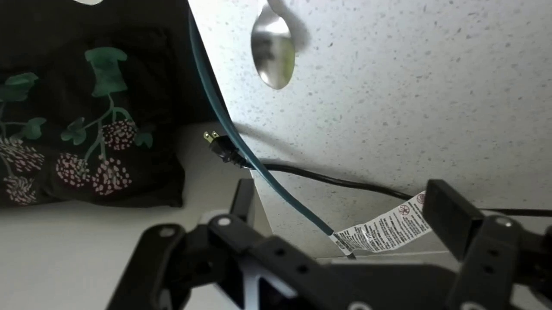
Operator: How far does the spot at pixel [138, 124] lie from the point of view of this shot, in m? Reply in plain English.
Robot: The estimated depth of the spot at pixel [138, 124] from the camera is 0.587 m.
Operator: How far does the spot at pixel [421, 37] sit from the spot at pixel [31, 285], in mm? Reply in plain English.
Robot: Measured in 3D, the distance from the spot at pixel [31, 285] to the spot at pixel [421, 37] is 679 mm.
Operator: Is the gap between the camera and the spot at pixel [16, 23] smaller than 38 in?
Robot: yes
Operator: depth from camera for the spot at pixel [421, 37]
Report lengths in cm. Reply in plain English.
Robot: The spot at pixel [421, 37] lies at roughly 23.6 cm from the camera.
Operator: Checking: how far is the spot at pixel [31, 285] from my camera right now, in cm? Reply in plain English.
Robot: The spot at pixel [31, 285] lies at roughly 53.7 cm from the camera.
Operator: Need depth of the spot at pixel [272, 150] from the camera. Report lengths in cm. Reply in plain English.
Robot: The estimated depth of the spot at pixel [272, 150] from the camera is 32.3 cm.
